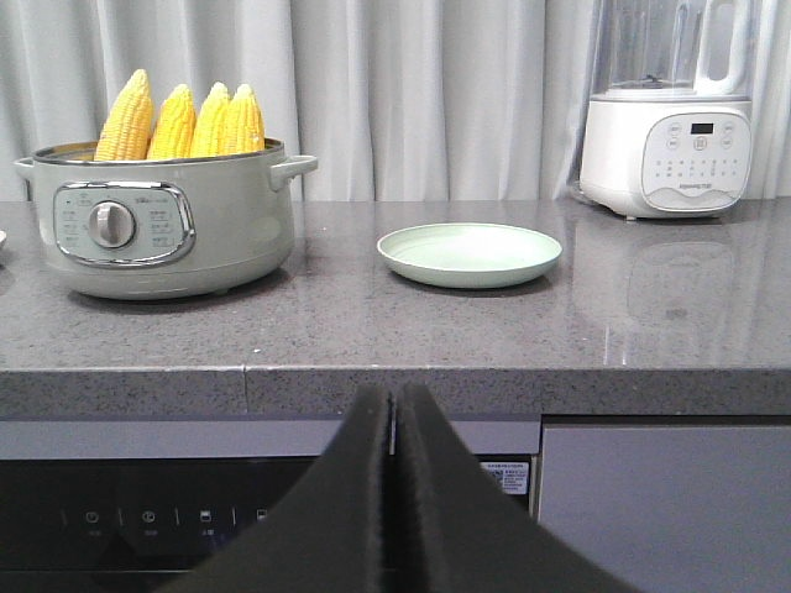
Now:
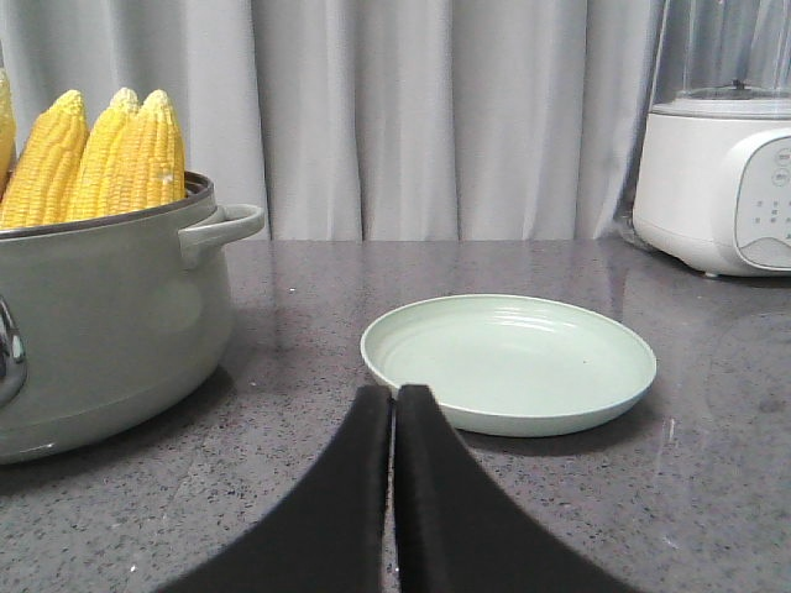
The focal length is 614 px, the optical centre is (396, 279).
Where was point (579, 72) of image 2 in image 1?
[538, 70]
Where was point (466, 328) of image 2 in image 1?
[447, 243]
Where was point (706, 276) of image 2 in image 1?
[627, 219]
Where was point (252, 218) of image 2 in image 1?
[312, 160]
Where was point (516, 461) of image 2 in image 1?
[470, 299]
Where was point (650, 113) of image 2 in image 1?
[590, 100]
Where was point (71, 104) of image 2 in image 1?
[183, 93]
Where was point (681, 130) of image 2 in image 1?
[608, 112]
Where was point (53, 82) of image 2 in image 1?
hidden
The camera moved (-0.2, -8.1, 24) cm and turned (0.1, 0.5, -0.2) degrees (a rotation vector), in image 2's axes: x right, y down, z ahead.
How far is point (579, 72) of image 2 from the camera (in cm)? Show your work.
Match in image 1: (538, 70)
Lens distortion: small
Without the rotation = (538, 70) rotated by (-0.1, -0.5, 0.2) degrees = (533, 72)
Parallax in x = 533 - 579 = -46 px
Pixels from centre = 533 - 396 = 137 px
Depth = (focal length * move right - pixels from centre * move ahead) / parallax = (614 * (-0.2) - 137 * 24) / (-46) = (-122.8 - 3288) / (-46) = -3410.8 / (-46) = 74.1 cm
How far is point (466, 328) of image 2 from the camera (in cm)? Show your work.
Match in image 1: (447, 243)
Lens distortion: small
Without the rotation = (447, 243) rotated by (-0.1, -0.5, 0.2) degrees = (442, 244)
Parallax in y = 244 - 328 = -84 px
Pixels from centre = 244 - 279 = -35 px
Depth = (focal length * move down - pixels from centre * move ahead) / parallax = (614 * (-8.1) - (-35) * 24) / (-84) = (-4973.4 - (-840)) / (-84) = -4133.4 / (-84) = 49.2 cm
